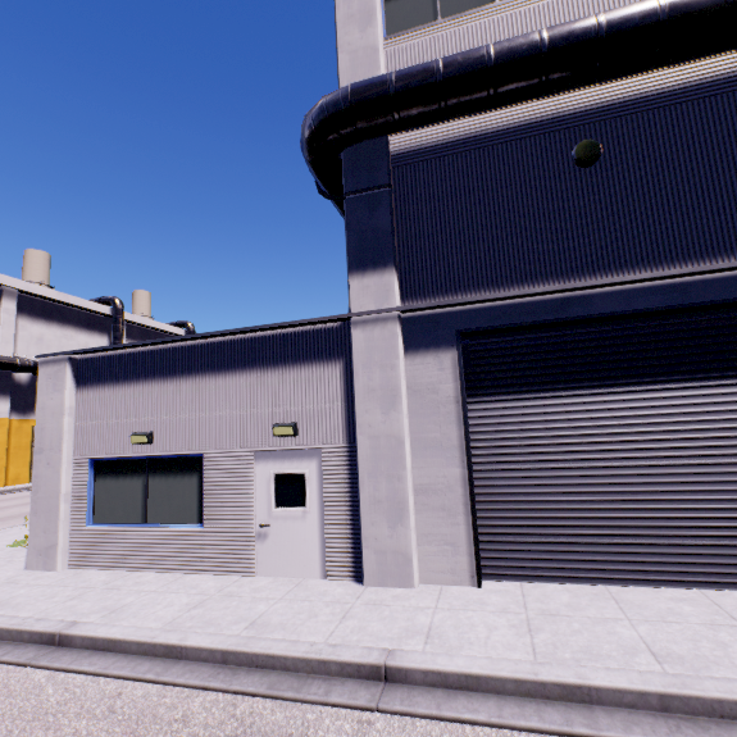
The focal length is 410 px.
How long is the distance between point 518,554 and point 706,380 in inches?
166

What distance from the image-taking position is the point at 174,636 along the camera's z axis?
5.75m

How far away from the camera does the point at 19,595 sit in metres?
7.80

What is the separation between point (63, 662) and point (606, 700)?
269 inches

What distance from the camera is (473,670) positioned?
453 centimetres

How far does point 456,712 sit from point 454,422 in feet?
13.5

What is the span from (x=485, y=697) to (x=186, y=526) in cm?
665

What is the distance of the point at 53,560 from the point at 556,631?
405 inches

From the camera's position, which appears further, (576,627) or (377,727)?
(576,627)

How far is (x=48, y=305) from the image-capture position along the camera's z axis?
115 ft

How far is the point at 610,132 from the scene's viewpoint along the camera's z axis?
23.7ft

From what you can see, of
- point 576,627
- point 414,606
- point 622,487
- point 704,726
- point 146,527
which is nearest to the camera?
point 704,726

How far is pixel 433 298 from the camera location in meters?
7.73

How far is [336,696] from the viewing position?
4.57 metres

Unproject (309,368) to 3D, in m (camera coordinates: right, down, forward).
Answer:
(-1.18, 0.00, 8.27)

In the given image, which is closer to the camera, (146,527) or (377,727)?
(377,727)

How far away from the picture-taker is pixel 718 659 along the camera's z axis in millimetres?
4487

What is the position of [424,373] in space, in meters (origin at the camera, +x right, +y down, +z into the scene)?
(1.05, 0.09, 7.60)

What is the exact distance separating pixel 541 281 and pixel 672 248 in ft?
6.77

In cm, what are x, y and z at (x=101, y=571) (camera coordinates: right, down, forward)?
(-580, 441, 899)

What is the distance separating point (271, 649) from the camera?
5.24m

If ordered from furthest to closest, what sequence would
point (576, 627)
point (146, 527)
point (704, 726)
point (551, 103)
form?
1. point (146, 527)
2. point (551, 103)
3. point (576, 627)
4. point (704, 726)

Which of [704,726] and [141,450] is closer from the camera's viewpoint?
[704,726]
